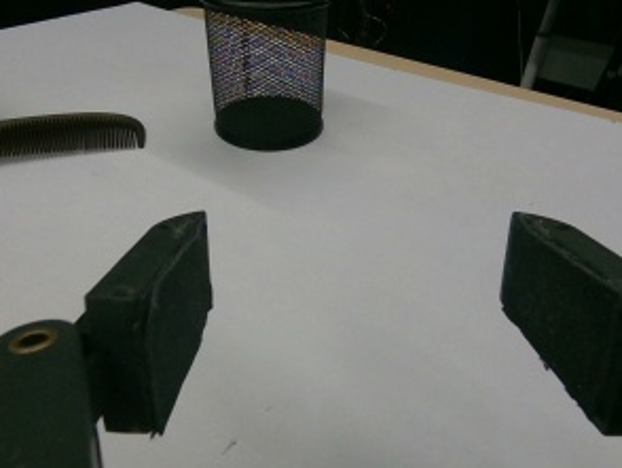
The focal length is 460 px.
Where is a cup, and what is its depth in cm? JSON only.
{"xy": [265, 9], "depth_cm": 26.6}
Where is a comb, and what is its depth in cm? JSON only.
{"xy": [64, 134], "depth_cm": 31.8}
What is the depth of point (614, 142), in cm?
35.2
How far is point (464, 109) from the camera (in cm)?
39.3
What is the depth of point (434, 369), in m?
0.189
